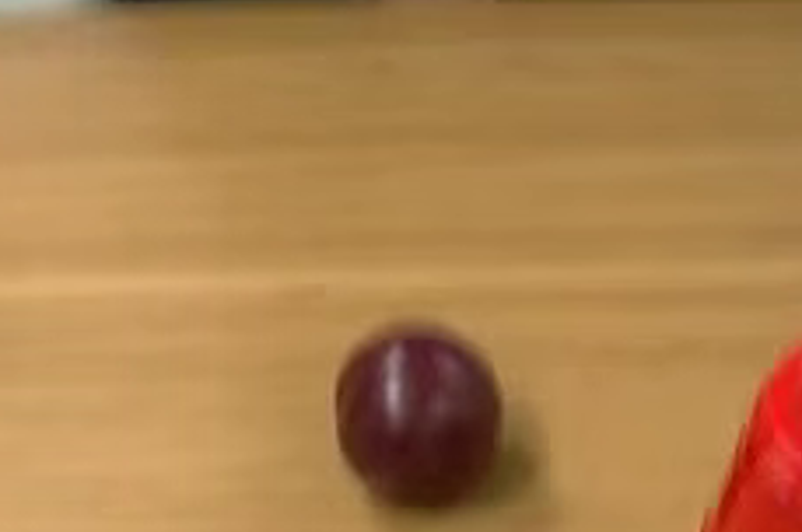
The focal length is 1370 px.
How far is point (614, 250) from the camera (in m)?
0.508
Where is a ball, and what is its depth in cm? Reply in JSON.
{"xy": [415, 397], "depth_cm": 39.2}
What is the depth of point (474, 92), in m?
0.598
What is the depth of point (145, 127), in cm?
59.3
